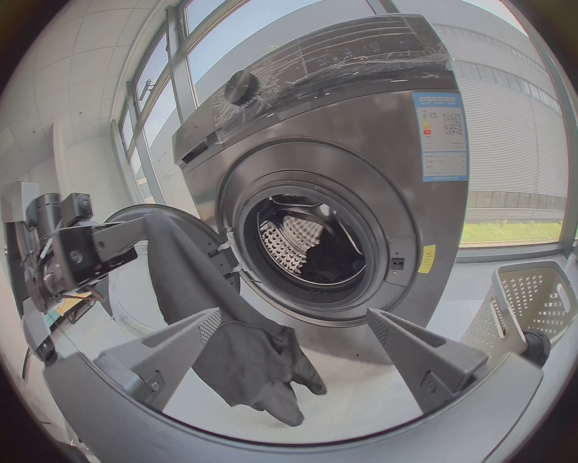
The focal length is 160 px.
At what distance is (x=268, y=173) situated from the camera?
0.26m

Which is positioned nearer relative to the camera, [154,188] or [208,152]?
[208,152]

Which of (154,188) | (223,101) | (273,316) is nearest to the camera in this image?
(223,101)

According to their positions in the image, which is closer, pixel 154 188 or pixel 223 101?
pixel 223 101

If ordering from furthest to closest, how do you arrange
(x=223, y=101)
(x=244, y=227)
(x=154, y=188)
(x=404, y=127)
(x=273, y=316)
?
(x=154, y=188)
(x=273, y=316)
(x=244, y=227)
(x=223, y=101)
(x=404, y=127)

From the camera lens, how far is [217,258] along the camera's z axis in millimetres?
375

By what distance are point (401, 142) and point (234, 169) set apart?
28.0 cm

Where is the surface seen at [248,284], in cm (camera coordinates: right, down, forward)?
(-13.1, 16.8, 47.5)

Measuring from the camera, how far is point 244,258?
417 mm

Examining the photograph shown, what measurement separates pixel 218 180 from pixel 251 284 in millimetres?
322

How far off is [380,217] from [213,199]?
35.0 cm

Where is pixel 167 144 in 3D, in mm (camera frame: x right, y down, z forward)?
(-1402, -997, 1371)

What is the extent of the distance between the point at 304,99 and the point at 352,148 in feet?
0.29

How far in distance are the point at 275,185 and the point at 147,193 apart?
9.629 ft

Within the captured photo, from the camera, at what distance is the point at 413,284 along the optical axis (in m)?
0.22

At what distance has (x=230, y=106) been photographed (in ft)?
0.69

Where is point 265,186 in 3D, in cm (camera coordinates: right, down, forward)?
(-4.3, -8.1, 27.4)

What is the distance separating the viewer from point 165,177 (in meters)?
1.66

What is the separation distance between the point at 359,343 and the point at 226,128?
60.1 cm

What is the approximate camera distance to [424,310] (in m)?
0.22

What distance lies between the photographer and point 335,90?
14.5 cm

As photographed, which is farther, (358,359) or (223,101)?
(358,359)

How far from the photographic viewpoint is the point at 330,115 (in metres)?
0.17
